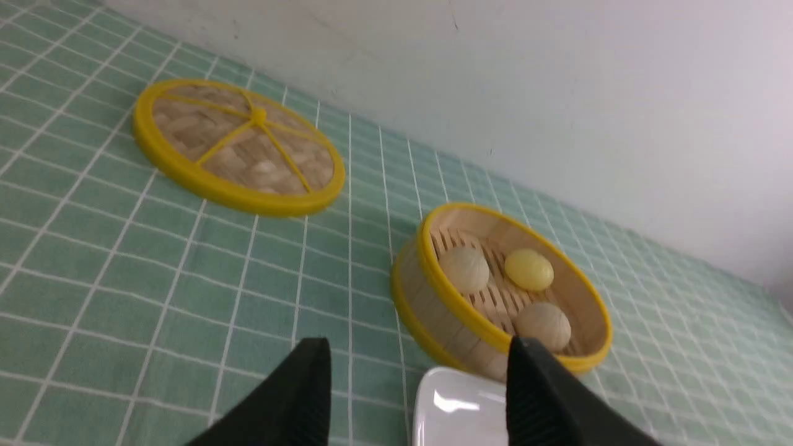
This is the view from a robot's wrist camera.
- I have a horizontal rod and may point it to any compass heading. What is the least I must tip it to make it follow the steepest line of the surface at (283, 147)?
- 15°.
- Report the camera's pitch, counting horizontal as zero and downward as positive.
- 30°.
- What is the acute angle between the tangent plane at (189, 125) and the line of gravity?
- 74°.
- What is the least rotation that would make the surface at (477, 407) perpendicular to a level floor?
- 71°.
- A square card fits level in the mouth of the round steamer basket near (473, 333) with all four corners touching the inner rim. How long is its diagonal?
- 21.4cm.
